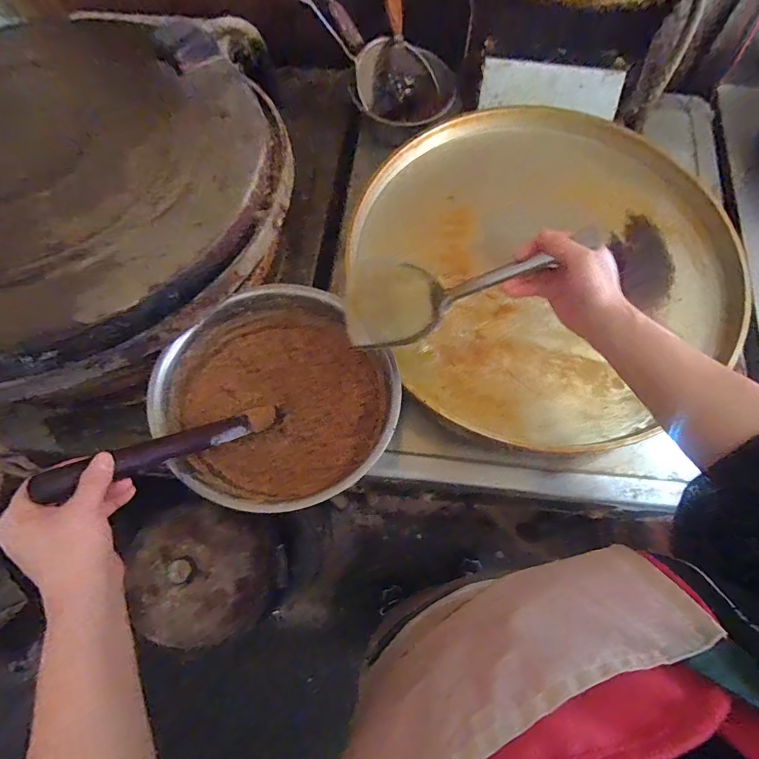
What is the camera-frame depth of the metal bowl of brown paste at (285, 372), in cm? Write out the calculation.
Opposite edges: (145, 398), (401, 398)
True size parallel to the image plane ≈ 31.2 cm
Size in pixels = 401 - 145 = 256 px
Focal length ≈ 410 px
Distance from the camera = focal length · true size / size in pixels = 410 · 31.2 / 256 = 50.0 cm
